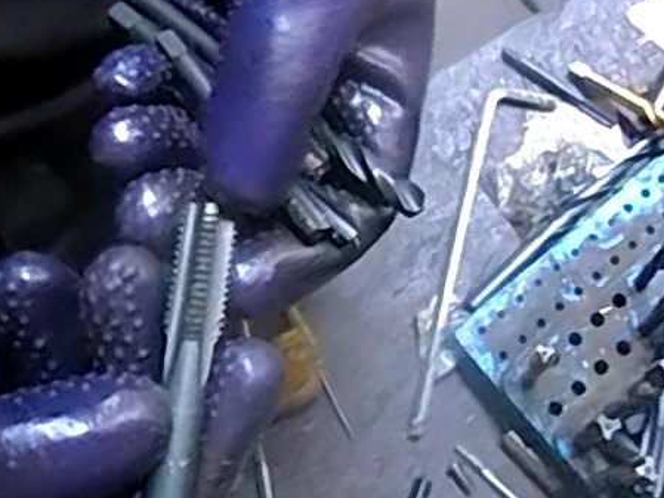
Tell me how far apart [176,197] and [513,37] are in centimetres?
27.5

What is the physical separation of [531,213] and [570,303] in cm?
5.1

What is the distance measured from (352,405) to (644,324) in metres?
0.134

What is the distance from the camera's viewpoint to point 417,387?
409mm

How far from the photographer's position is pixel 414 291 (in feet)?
1.378

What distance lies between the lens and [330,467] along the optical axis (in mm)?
406

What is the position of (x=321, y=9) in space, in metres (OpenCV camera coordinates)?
(-0.002, -0.056, 0.209)

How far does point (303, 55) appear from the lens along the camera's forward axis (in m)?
0.208

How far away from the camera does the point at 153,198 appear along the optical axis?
222 mm

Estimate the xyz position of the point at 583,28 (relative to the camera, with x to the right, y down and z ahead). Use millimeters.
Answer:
(129, -113, 446)

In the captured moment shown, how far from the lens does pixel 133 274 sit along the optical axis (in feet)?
0.695

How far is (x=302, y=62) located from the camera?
0.680ft

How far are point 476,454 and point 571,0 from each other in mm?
234

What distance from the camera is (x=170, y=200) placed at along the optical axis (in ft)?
0.729

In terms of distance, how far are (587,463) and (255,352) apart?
0.637 ft

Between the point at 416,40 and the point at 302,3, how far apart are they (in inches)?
1.93

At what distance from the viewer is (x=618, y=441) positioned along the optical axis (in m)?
0.352

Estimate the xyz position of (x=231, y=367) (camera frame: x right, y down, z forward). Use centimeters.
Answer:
(-2.3, 2.7, 21.5)
